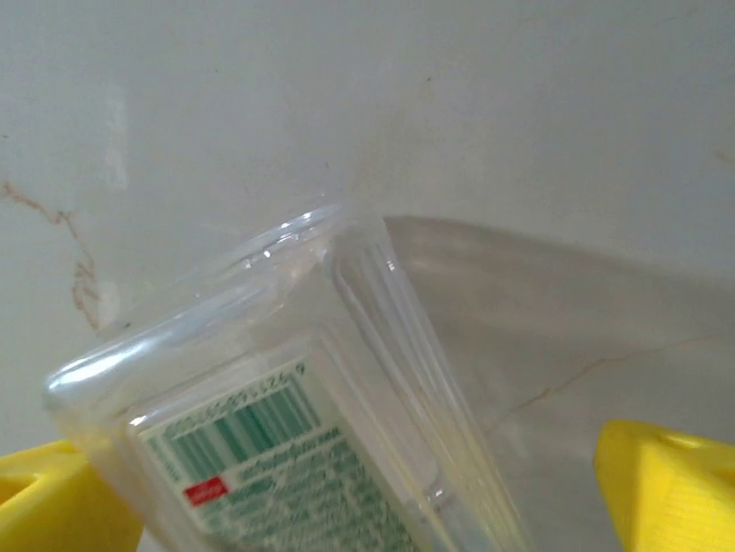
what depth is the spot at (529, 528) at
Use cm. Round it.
14

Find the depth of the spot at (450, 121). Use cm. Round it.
11

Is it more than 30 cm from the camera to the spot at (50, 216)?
No.

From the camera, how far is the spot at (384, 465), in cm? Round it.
6

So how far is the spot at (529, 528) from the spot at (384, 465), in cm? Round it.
10

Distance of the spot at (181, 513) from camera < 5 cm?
No.

